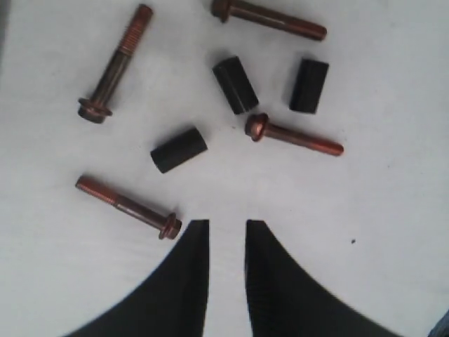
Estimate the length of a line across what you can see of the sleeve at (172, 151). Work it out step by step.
Physical size ≈ 3.5 cm
Edges: (154, 162), (202, 136)
Size in the image = sqrt((202 - 154)^2 + (162 - 136)^2) = 55 px
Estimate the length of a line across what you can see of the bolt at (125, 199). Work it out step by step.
Physical size ≈ 7.6 cm
Edges: (84, 174), (178, 232)
Size in the image = sqrt((178 - 84)^2 + (232 - 174)^2) = 110 px
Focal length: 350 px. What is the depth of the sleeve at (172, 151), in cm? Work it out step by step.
Depth = focal length * physical size / size in the image = 350 * 3.5 / 55 = 22.3 cm
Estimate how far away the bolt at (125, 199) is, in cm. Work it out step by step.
Depth = focal length * physical size / size in the image = 350 * 7.6 / 110 = 24.2 cm
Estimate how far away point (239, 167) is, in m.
0.267
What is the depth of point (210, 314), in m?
0.288
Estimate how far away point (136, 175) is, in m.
0.247
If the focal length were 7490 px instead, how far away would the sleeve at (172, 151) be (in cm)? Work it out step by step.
Depth = focal length * physical size / size in the image = 7490 * 3.5 / 55 = 476.6 cm
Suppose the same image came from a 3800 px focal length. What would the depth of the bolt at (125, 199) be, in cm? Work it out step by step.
Depth = focal length * physical size / size in the image = 3800 * 7.6 / 110 = 262.5 cm
